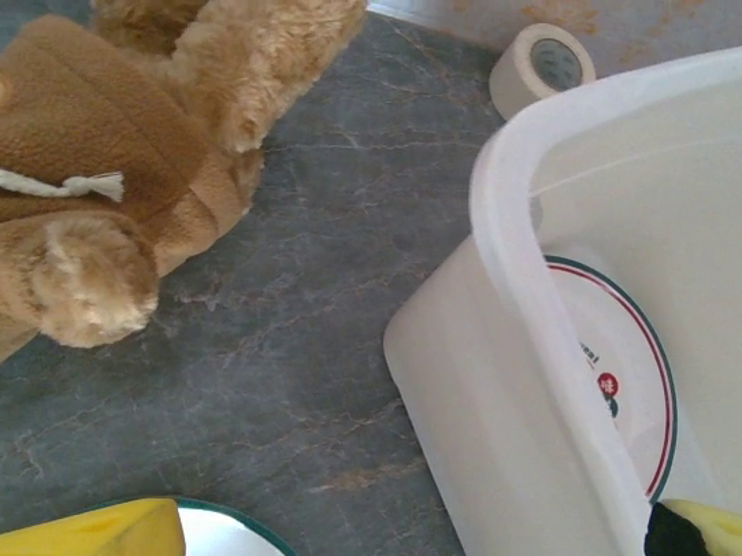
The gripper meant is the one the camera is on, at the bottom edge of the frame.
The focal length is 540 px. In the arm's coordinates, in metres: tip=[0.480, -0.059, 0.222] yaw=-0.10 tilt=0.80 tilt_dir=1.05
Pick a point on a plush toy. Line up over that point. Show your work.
Plush toy: at (117, 133)
Where the gripper would land: (260, 492)
Offset right in the picture ≈ -0.071 m
Offset up in the picture ≈ 0.132 m
Picture right, in the arm's axes = (cos(yaw), sin(yaw)) = (cos(-0.10), sin(-0.10)) = (0.995, -0.100)
Picture up, in the arm's axes = (-sin(yaw), cos(yaw)) = (0.100, 0.995)
Move = offset right * picture right + offset up * picture up = -0.071 * (0.995, -0.100) + 0.132 * (0.100, 0.995) = (-0.057, 0.138) m
Target = tip + move = (0.480, -0.059) + (-0.057, 0.138) = (0.423, 0.079) m
Length of the move = sqrt((-0.057)^2 + 0.138^2) = 0.149 m
Already lined up (within 0.02 m)? 0.149 >= 0.02, so no
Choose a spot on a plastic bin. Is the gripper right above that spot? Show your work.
Plastic bin: at (689, 177)
Where the gripper would land: (260, 492)
Offset right in the picture ≈ 0.209 m
Offset up in the picture ≈ 0.166 m
Picture right, in the arm's axes = (cos(yaw), sin(yaw)) = (cos(-0.10), sin(-0.10)) = (0.995, -0.100)
Picture up, in the arm's axes = (-sin(yaw), cos(yaw)) = (0.100, 0.995)
Move = offset right * picture right + offset up * picture up = 0.209 * (0.995, -0.100) + 0.166 * (0.100, 0.995) = (0.225, 0.144) m
Target = tip + move = (0.480, -0.059) + (0.225, 0.144) = (0.705, 0.085) m
Length of the move = sqrt(0.225^2 + 0.144^2) = 0.267 m
Lined up (within 0.02 m)? 0.267 >= 0.02, so no
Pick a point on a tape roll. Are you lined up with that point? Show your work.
Tape roll: at (546, 62)
Where the gripper would land: (260, 492)
Offset right in the picture ≈ 0.171 m
Offset up in the picture ≈ 0.281 m
Picture right, in the arm's axes = (cos(yaw), sin(yaw)) = (cos(-0.10), sin(-0.10)) = (0.995, -0.100)
Picture up, in the arm's axes = (-sin(yaw), cos(yaw)) = (0.100, 0.995)
Move = offset right * picture right + offset up * picture up = 0.171 * (0.995, -0.100) + 0.281 * (0.100, 0.995) = (0.198, 0.262) m
Target = tip + move = (0.480, -0.059) + (0.198, 0.262) = (0.678, 0.203) m
Length of the move = sqrt(0.198^2 + 0.262^2) = 0.328 m
Lined up (within 0.02 m)? 0.328 >= 0.02, so no
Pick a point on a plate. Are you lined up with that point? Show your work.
Plate: at (622, 348)
Where the gripper would land: (260, 492)
Offset right in the picture ≈ 0.227 m
Offset up in the picture ≈ 0.088 m
Picture right, in the arm's axes = (cos(yaw), sin(yaw)) = (cos(-0.10), sin(-0.10)) = (0.995, -0.100)
Picture up, in the arm's axes = (-sin(yaw), cos(yaw)) = (0.100, 0.995)
Move = offset right * picture right + offset up * picture up = 0.227 * (0.995, -0.100) + 0.088 * (0.100, 0.995) = (0.235, 0.065) m
Target = tip + move = (0.480, -0.059) + (0.235, 0.065) = (0.715, 0.006) m
Length of the move = sqrt(0.235^2 + 0.065^2) = 0.244 m
Lined up (within 0.02 m)? 0.244 >= 0.02, so no
